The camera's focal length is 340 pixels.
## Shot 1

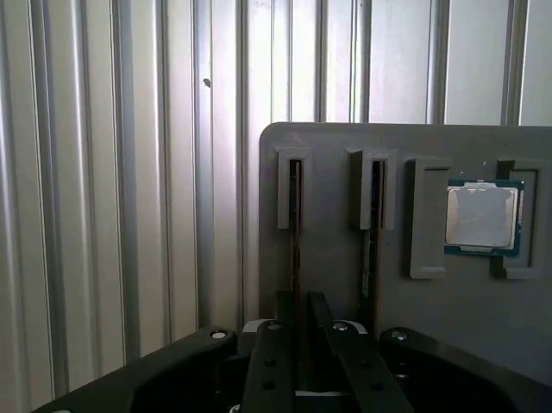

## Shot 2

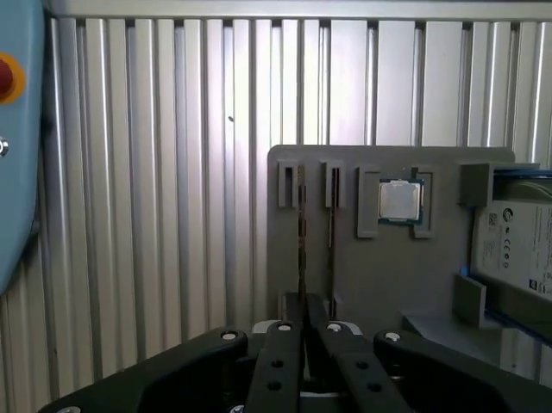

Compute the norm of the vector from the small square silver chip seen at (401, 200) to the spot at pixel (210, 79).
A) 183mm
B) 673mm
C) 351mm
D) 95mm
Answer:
A
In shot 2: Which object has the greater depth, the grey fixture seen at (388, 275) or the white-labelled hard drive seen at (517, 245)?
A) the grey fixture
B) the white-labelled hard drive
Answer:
A
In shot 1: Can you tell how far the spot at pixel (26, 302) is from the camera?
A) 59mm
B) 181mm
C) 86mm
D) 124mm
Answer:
B
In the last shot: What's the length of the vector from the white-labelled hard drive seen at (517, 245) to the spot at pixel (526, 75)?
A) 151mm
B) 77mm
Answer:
A
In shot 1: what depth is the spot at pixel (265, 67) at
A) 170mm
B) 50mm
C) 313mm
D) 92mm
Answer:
A
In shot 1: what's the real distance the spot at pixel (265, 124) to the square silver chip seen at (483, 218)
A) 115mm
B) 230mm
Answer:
A
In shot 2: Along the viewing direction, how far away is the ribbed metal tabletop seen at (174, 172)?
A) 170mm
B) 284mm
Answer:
B
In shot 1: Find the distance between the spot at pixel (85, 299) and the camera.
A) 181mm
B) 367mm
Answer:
A
